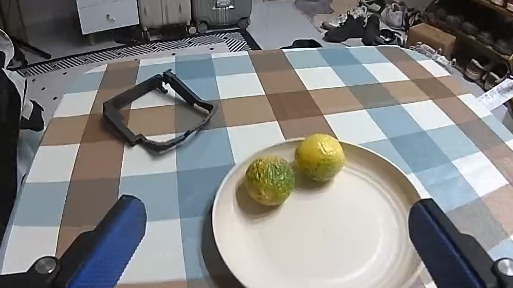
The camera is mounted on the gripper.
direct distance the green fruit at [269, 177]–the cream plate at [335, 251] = 0.104 metres
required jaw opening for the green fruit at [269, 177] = 0.053 metres
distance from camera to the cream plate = 0.296 metres
